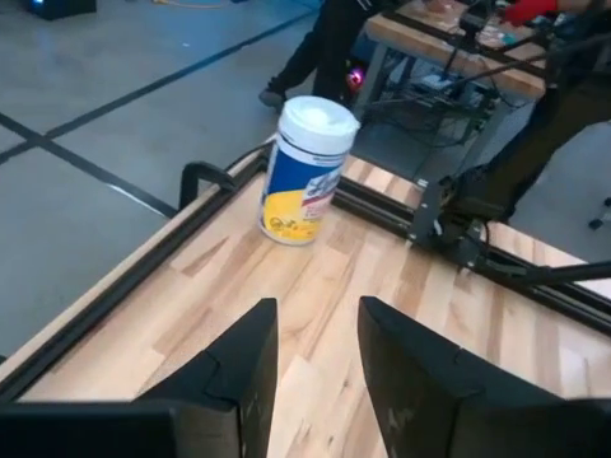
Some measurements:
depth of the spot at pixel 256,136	2.51 m
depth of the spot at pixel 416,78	3.14 m
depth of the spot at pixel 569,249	2.41 m
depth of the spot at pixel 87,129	2.17 m
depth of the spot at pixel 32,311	1.37 m
